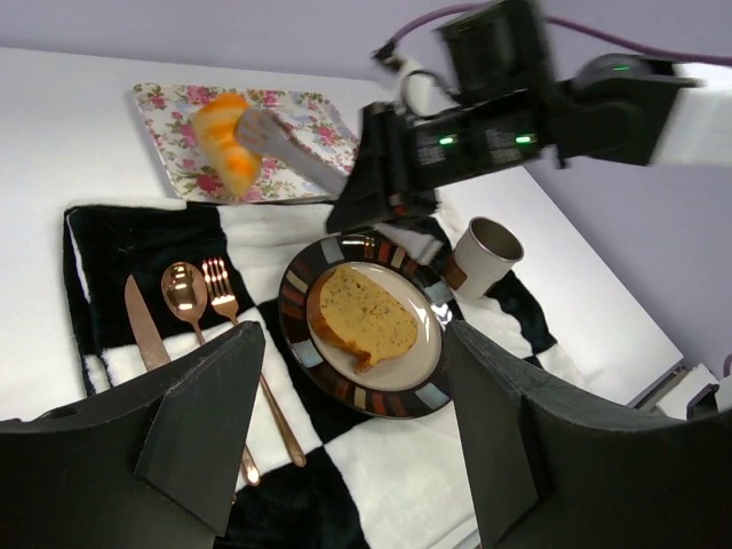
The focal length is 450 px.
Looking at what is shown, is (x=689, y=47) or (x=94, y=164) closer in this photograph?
(x=94, y=164)

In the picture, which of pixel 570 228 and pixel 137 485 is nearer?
pixel 137 485

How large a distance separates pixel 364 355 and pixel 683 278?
614 mm

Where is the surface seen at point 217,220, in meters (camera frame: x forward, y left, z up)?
(0.471, 0.160, 0.064)

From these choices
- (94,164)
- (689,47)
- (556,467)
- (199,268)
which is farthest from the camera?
(689,47)

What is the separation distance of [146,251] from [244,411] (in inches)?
13.72

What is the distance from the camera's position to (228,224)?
0.473 meters

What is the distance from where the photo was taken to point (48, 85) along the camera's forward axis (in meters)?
0.510

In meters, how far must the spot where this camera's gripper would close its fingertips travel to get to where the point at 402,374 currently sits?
0.322

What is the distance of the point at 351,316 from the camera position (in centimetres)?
44.9

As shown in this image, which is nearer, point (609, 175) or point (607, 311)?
point (607, 311)

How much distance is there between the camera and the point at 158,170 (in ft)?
1.643

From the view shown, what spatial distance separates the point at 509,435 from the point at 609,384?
0.618 meters

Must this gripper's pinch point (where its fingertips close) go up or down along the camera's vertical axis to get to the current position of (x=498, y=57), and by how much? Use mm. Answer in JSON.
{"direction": "up", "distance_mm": 171}

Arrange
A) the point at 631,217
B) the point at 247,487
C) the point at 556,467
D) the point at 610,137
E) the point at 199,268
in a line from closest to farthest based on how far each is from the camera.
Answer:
the point at 556,467, the point at 610,137, the point at 247,487, the point at 199,268, the point at 631,217

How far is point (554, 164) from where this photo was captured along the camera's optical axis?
2.855ft

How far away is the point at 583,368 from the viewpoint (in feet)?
1.993

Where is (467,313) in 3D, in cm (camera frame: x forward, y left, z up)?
(54.8, -12.0, -4.0)

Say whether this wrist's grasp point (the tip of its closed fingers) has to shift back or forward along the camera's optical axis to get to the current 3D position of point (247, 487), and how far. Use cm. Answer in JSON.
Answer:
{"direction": "forward", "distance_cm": 19.5}

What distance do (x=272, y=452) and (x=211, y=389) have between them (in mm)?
296

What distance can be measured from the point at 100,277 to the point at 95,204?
9.5cm

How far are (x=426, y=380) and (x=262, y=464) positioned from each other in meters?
0.185

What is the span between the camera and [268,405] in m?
0.390

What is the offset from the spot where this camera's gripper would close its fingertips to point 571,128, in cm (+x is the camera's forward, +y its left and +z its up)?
(16.1, -14.7, 12.3)

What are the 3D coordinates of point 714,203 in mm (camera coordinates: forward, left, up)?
(687, -535, 121)

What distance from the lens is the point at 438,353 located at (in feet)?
1.619

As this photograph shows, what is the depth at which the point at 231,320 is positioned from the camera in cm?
42.2
